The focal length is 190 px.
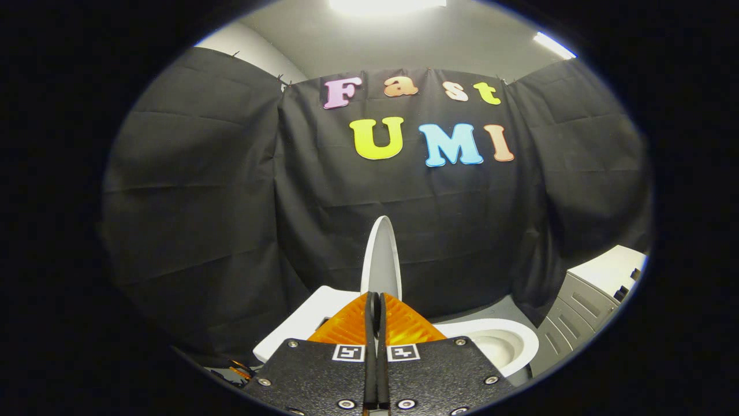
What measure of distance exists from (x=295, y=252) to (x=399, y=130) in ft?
3.345

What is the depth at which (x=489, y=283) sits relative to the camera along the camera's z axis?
106.6cm

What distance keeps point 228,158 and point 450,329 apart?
1.240 meters

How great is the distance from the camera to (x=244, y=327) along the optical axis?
60.7 cm

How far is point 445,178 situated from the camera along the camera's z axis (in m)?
1.010

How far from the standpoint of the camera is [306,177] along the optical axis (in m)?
1.003

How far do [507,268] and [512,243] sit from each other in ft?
0.718

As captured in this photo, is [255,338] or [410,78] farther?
[410,78]

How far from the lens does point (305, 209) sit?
102.3 centimetres

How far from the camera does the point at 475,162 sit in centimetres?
100.2

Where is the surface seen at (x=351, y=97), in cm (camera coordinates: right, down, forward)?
(-16.3, -89.6, 102.4)

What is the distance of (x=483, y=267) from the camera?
3.428 feet

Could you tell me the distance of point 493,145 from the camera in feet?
3.256

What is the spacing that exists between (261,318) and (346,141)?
4.045ft

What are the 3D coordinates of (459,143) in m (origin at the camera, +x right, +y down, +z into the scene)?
(0.509, -0.507, 0.999)

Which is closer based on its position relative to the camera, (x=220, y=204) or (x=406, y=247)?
(x=220, y=204)
